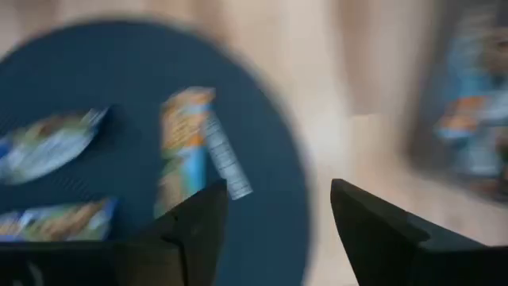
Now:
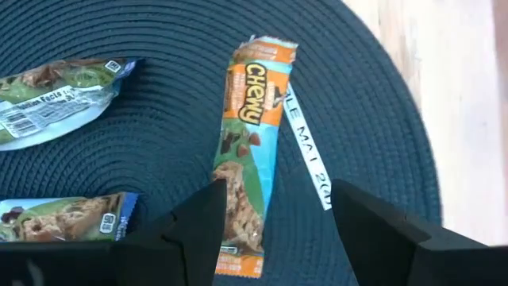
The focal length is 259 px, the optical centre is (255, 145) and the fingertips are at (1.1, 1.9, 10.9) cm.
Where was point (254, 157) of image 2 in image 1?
[183, 170]
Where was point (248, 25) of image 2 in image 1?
[182, 79]
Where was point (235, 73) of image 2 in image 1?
[169, 115]
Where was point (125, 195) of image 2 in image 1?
[109, 198]
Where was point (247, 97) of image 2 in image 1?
[177, 130]
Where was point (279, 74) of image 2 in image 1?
[199, 111]
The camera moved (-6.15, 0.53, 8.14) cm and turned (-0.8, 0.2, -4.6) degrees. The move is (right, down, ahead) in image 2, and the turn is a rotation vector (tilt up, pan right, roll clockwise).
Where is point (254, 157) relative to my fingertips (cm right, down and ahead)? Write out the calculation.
Match in image 1: (183, 170)
Lens distortion: small
With the camera's turn undone = (183, 170) rotated by (0.8, -0.2, 4.6) degrees = (180, 160)
Disparity in x = 180 - 254 = -74 px
Pixels from centre = 180 - 255 = -75 px
Depth = (focal length * move right - pixels from centre * move ahead) / disparity = (259 * (-6.15) - (-75) * 8.14) / (-74) = (-1592.85 - (-610.5)) / (-74) = -982.35 / (-74) = 13.3 cm
Right of the camera = (x - centre x) * depth / focal length = (254 - 255) * 13.3 / 259 = -0.1 cm
Down from the camera = (y - centre y) * depth / focal length = (157 - 145) * 13.3 / 259 = 0.6 cm
Offset = (right, down, depth) - fingertips = (-0.1, 0.6, 13.3) - (1.1, 1.9, 10.9) = (-1.2, -1.3, 2.4) cm
Would the fingertips close on that exact spot? no
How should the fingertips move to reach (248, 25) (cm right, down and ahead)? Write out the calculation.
Match in image 1: (182, 79)
Lens distortion: small
With the camera's turn undone = (182, 79) rotated by (0.8, -0.2, 4.6) degrees = (186, 69)
Disparity in x = 186 - 248 = -62 px
Pixels from centre = 186 - 255 = -69 px
Depth = (focal length * move right - pixels from centre * move ahead) / disparity = (259 * (-6.15) - (-69) * 8.14) / (-62) = (-1592.85 - (-561.66)) / (-62) = -1031.19 / (-62) = 16.6 cm
Right of the camera = (x - centre x) * depth / focal length = (248 - 255) * 16.6 / 259 = -0.4 cm
Down from the camera = (y - centre y) * depth / focal length = (25 - 145) * 16.6 / 259 = -7.7 cm
Offset = (right, down, depth) - fingertips = (-0.4, -7.7, 16.6) - (1.1, 1.9, 10.9) = (-1.5, -9.6, 5.7) cm
Would the fingertips close on that exact spot? no
